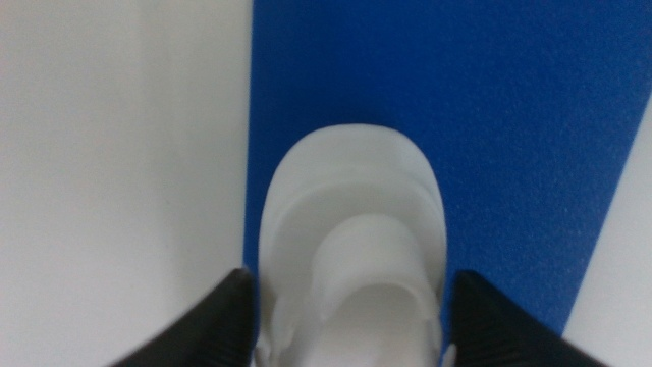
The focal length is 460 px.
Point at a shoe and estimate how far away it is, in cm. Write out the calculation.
Position in the image: (350, 213)
Edges: (260, 243), (445, 250)
Span in pixels = √((445 − 260)² + (250 − 243)²) = 185 px
Real span ≈ 5.0 cm
Distance from the camera = focal length × real span ÷ span in pixels = 460 × 5.0 ÷ 185 = 12.4 cm
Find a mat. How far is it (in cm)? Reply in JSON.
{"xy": [509, 121], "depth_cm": 11.9}
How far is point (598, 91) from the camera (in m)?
0.114
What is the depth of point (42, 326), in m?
0.146
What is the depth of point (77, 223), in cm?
13.5
